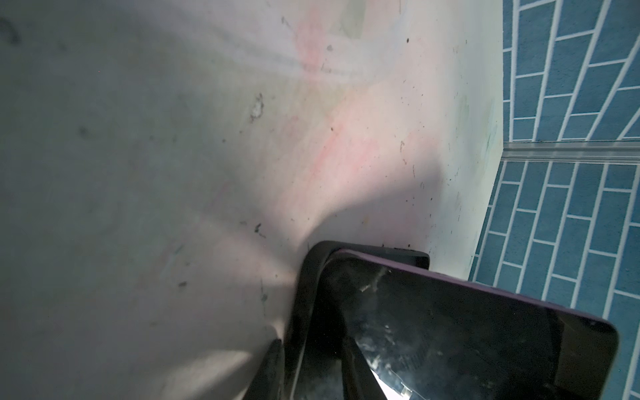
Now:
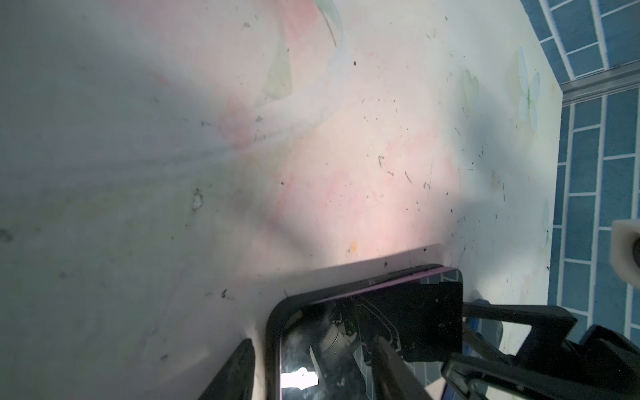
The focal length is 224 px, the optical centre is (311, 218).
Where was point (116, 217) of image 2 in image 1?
[169, 83]
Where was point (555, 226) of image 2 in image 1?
[475, 254]
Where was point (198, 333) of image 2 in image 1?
[223, 264]
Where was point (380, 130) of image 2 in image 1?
[408, 117]
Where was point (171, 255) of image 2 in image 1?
[218, 161]
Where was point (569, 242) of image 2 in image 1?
[481, 269]
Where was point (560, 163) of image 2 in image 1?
[489, 205]
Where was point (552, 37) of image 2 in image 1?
[509, 101]
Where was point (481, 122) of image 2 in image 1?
[462, 146]
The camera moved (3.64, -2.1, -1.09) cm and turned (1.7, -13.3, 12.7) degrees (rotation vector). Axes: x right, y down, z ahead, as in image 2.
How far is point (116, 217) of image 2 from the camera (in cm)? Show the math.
Match in image 1: (169, 83)
Lens distortion: small, but non-square pixels can throw off triangulation
Estimated depth ≈ 7.2 cm
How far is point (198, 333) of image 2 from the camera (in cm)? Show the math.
Match in image 1: (223, 264)
Lens distortion: small, but non-square pixels can throw off triangulation
Estimated depth ≈ 8.6 cm
